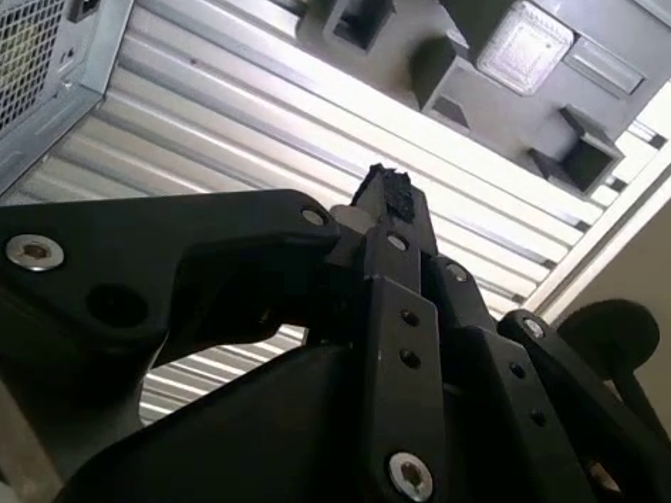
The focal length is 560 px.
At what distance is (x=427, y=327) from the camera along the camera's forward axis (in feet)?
0.301

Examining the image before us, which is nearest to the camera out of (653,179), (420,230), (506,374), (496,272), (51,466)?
(51,466)

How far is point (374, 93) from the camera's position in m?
0.351

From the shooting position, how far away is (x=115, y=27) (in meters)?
0.321

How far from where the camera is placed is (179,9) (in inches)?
12.76

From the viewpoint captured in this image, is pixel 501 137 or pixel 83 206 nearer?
pixel 83 206

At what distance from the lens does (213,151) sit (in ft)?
1.234

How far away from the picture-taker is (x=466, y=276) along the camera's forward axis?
4.83 inches

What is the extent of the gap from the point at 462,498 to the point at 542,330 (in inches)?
1.97

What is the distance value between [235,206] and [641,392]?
5.552ft

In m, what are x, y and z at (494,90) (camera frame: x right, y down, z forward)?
(0.099, -0.101, 0.342)

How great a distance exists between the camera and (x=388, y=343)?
0.273 ft

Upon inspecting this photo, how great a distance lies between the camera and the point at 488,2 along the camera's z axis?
8.77 inches

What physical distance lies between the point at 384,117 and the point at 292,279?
0.274 metres

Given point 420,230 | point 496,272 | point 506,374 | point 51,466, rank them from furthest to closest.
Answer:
point 496,272, point 420,230, point 506,374, point 51,466

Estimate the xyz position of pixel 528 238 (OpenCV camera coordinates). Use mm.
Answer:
(146, -10, 417)

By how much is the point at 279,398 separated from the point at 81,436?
23 millimetres

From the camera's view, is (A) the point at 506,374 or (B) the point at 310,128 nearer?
(A) the point at 506,374

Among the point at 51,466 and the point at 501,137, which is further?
the point at 501,137

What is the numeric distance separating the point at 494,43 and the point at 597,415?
140 millimetres

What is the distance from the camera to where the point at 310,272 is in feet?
0.350

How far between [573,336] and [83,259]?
5.417 feet

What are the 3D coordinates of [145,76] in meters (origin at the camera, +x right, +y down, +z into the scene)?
(-0.116, -0.108, 0.348)
